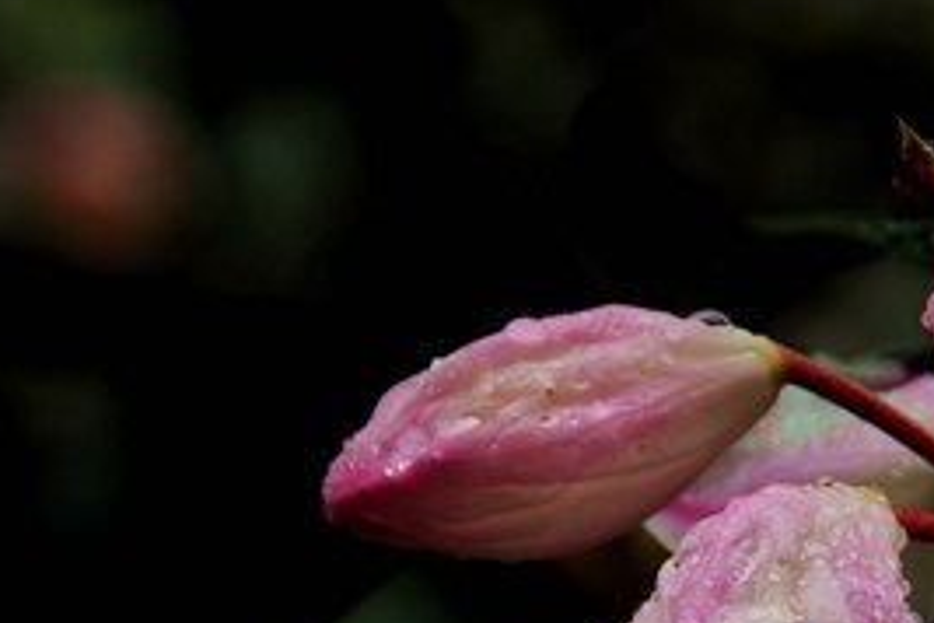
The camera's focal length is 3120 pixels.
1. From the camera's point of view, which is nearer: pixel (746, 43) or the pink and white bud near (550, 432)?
The pink and white bud near (550, 432)
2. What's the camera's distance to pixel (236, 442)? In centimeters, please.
~38.3 cm
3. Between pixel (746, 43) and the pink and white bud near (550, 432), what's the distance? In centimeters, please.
~21.5 cm
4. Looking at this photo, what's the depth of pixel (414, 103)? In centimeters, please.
~41.4 cm
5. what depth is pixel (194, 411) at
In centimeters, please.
~38.4 cm
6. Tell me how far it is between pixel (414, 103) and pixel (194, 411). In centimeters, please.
~5.7 cm
